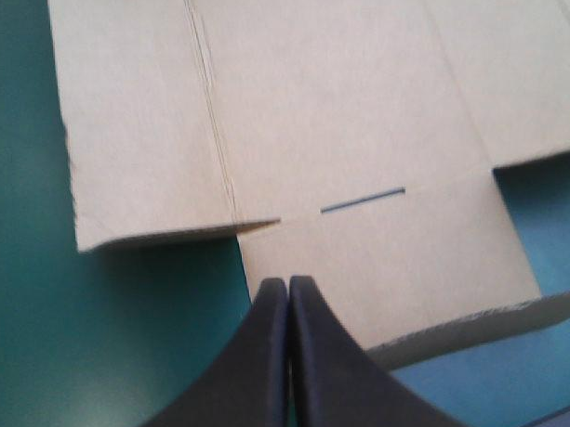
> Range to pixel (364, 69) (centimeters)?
34.0 cm
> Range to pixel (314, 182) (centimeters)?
31.9 cm
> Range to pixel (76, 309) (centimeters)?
30.2 cm
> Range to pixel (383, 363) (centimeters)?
27.8 cm
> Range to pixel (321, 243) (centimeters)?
30.8 cm
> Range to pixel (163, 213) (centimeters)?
31.1 cm
